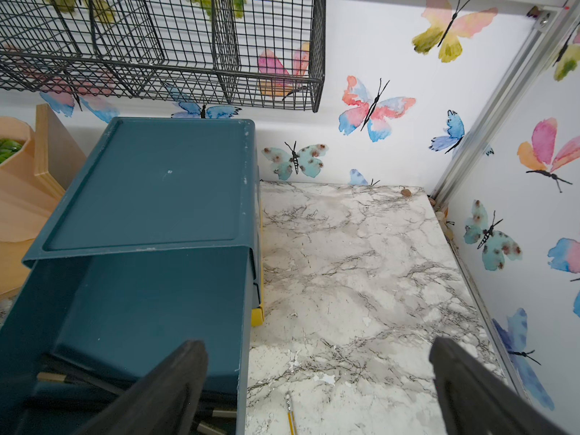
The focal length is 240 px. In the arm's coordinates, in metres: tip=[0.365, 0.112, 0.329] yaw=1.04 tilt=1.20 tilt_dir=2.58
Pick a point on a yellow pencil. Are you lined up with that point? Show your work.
Yellow pencil: at (291, 414)
Where the gripper would land if lowered straight down: (290, 423)
Offset right in the picture ≈ 0.000 m
Offset up in the picture ≈ 0.009 m
Picture right, in the arm's axes = (cos(yaw), sin(yaw)) = (cos(1.04), sin(1.04)) = (0.506, 0.862)
Picture up, in the arm's axes = (-sin(yaw), cos(yaw)) = (-0.862, 0.506)
Move = offset right * picture right + offset up * picture up = 0.000 * (0.506, 0.862) + 0.009 * (-0.862, 0.506) = (-0.008, 0.005) m
New position = tip + move = (0.365, 0.112) + (-0.008, 0.005) = (0.357, 0.117) m
Length of the move = sqrt((-0.008)^2 + 0.005^2) = 0.009 m
Lined up (within 0.02 m)? 0.009 < 0.02, so yes
